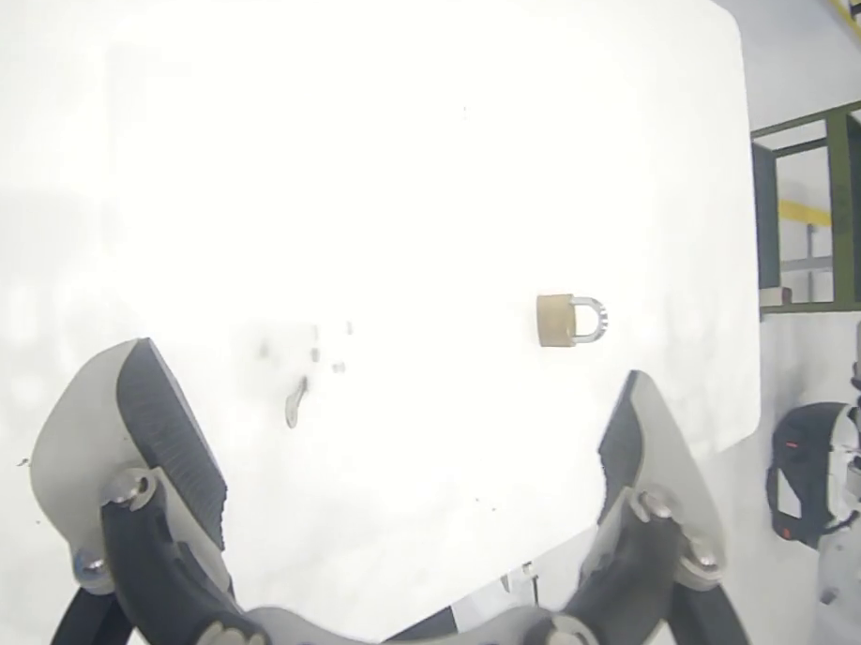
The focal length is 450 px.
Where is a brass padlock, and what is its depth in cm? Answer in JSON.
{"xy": [556, 310], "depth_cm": 37.3}
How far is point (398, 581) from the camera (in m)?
0.33
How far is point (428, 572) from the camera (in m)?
0.34
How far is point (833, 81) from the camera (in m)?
2.61
